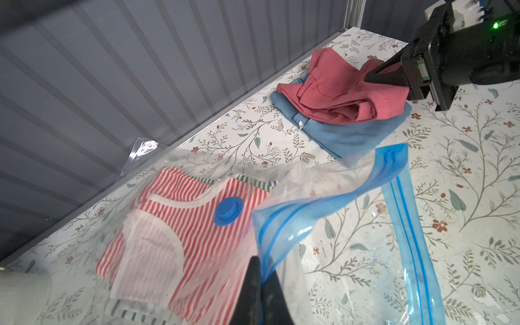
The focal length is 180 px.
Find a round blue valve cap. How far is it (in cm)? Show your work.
Position in the image: (227, 210)
Edge pixels: (217, 225), (238, 197)
Span in pixels = sqrt((238 - 217)^2 + (225 - 197)^2) = 35 px
Actual span ≈ 5.5 cm
Depth = focal length * actual span / span in pixels = 180 * 5.5 / 35 = 28.3 cm
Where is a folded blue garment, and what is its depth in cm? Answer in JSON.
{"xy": [351, 135], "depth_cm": 35.0}
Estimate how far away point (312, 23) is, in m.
0.527
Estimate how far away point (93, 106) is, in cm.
35.1
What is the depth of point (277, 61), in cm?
53.4
